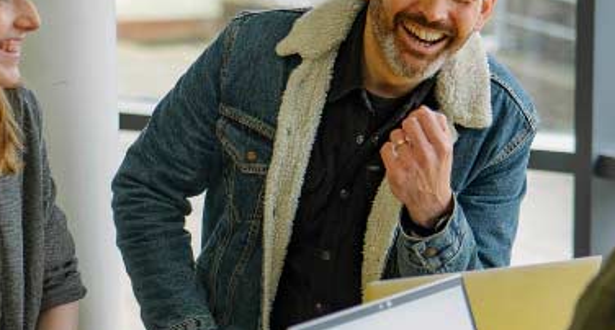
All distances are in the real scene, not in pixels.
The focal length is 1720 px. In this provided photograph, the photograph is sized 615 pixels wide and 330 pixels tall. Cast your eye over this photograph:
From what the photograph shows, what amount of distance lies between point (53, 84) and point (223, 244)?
57 centimetres

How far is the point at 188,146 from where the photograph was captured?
9.44ft

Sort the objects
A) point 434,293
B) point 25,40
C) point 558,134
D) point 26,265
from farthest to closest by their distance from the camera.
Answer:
1. point 558,134
2. point 25,40
3. point 26,265
4. point 434,293

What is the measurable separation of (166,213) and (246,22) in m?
0.35

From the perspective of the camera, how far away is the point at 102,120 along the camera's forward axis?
3.32 meters

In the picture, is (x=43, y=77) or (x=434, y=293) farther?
(x=43, y=77)

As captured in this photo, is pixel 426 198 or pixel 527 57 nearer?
pixel 426 198

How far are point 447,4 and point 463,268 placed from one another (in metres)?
0.41

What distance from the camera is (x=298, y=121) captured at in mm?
2785

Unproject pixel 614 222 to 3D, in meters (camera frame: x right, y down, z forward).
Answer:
(0.69, 0.13, 3.91)

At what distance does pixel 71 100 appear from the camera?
3.25 m

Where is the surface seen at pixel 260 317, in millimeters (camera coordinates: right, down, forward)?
(-76, 249, 2792)

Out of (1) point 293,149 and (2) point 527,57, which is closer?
(1) point 293,149

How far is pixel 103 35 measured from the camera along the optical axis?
332 centimetres

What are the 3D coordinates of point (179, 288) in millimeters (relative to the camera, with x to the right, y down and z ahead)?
(-211, 203, 2815)

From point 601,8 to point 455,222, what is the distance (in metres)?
1.34

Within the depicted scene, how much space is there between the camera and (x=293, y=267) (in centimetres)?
280

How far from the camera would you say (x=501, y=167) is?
2795mm

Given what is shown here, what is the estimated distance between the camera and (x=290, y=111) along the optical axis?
279cm

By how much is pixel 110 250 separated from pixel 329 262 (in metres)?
0.78

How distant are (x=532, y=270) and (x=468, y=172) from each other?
55 cm

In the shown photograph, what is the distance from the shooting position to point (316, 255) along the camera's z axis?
278 centimetres

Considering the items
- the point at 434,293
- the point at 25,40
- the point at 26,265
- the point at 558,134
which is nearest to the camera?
the point at 434,293
